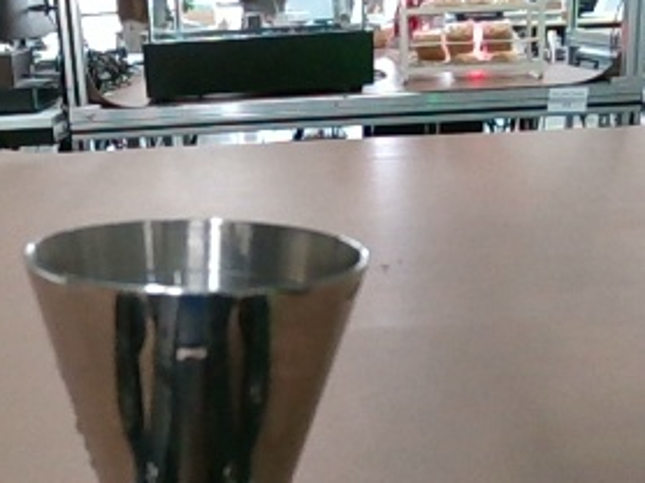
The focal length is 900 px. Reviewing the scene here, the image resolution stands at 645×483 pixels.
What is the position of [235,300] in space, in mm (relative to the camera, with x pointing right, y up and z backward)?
(-10, -7, -101)

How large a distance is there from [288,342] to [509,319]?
47.1cm

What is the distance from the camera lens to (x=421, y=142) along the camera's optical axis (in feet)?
3.99

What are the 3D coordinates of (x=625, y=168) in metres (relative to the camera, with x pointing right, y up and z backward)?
(0.328, 0.079, -1.006)

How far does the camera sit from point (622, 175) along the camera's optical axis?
96.6cm

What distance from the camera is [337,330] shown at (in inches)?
4.51

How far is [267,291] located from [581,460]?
0.32 meters

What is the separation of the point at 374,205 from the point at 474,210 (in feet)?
0.32

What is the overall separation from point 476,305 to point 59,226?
432 mm

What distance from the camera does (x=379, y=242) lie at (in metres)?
0.74

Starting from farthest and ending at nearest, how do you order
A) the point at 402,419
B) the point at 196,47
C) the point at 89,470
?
the point at 196,47
the point at 402,419
the point at 89,470

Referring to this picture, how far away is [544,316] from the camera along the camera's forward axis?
0.56 m

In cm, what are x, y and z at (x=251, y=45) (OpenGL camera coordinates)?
(-14.9, 40.6, -188.2)

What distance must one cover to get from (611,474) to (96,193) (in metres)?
0.72

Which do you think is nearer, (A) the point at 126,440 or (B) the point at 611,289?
(A) the point at 126,440

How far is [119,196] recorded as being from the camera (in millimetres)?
957

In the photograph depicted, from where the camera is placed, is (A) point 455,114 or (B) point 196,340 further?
(A) point 455,114

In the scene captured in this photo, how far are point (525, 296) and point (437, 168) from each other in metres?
0.46

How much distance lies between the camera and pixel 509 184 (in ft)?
3.11

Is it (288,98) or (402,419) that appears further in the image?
(288,98)

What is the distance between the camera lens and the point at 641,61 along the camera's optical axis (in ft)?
6.33

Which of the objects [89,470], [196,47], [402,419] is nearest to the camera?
[89,470]

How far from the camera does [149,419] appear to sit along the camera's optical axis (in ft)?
0.35
